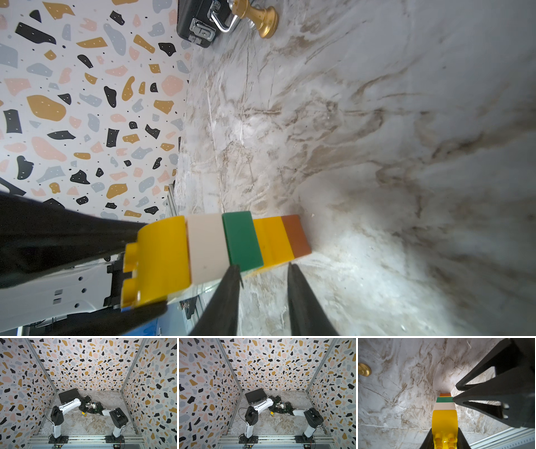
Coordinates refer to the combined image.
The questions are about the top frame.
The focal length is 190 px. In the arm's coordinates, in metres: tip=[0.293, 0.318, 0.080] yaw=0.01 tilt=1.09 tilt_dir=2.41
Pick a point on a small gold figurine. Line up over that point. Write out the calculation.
Small gold figurine: pixel (258, 16)
Where the gripper would land: (339, 254)
Gap right in the picture ≈ -0.058 m
Gap up in the picture ≈ 0.214 m
Picture right, in the arm's axes = (cos(yaw), sin(yaw)) = (cos(0.01), sin(0.01)) = (1.000, 0.010)
Picture up, in the arm's axes = (-sin(yaw), cos(yaw)) = (-0.010, 1.000)
Move = gap right × picture right + gap up × picture up = -0.058 × (1.000, 0.010) + 0.214 × (-0.010, 1.000) = (-0.060, 0.213) m
New position = tip + move = (0.293, 0.318) + (-0.060, 0.213) = (0.233, 0.531) m
Length of the move = √((-0.060)² + 0.213²) = 0.221 m
Lined up before moving (within 0.02 m)? 0.221 ≥ 0.02, so no
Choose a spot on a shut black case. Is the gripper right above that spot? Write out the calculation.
Shut black case: pixel (197, 21)
Where the gripper would land: (339, 254)
Gap right in the picture ≈ -0.203 m
Gap up in the picture ≈ 0.314 m
Picture right, in the arm's axes = (cos(yaw), sin(yaw)) = (cos(0.01), sin(0.01)) = (1.000, 0.010)
Picture up, in the arm's axes = (-sin(yaw), cos(yaw)) = (-0.010, 1.000)
Move = gap right × picture right + gap up × picture up = -0.203 × (1.000, 0.010) + 0.314 × (-0.010, 1.000) = (-0.206, 0.312) m
New position = tip + move = (0.293, 0.318) + (-0.206, 0.312) = (0.087, 0.630) m
Length of the move = √((-0.206)² + 0.312²) = 0.374 m
Lined up (within 0.02 m)? 0.374 ≥ 0.02, so no
